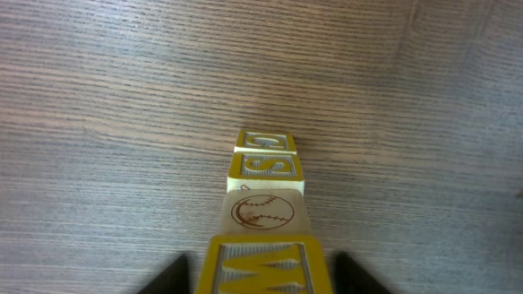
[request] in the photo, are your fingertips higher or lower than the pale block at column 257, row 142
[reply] lower
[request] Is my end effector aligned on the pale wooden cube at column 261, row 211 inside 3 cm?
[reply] yes
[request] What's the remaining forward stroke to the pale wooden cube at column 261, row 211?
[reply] approximately 0.8 cm
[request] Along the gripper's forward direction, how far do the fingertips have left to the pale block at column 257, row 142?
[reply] approximately 6.6 cm
